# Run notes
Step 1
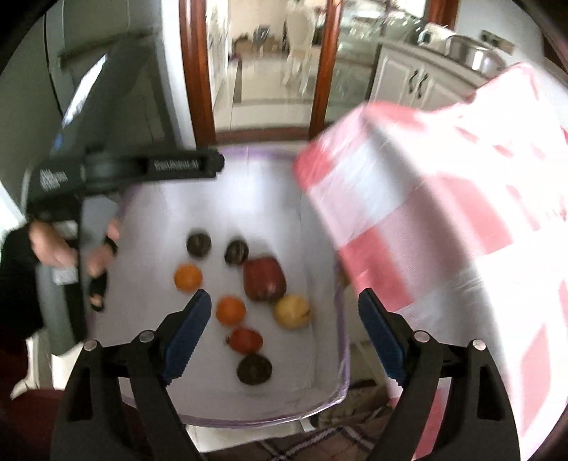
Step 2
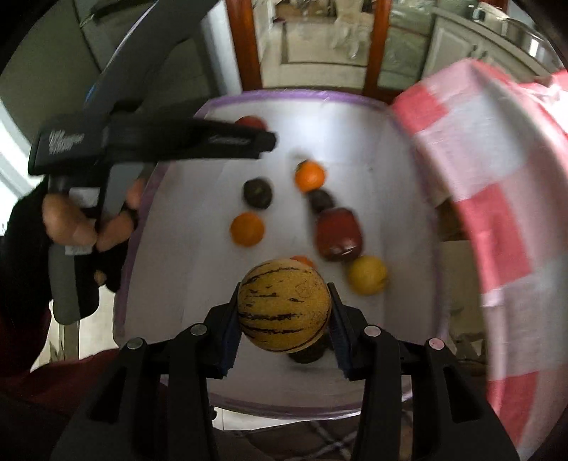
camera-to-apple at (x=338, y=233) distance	9 inches.
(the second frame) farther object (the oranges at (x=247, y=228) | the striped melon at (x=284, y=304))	The oranges.
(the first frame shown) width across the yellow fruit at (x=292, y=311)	2 inches.
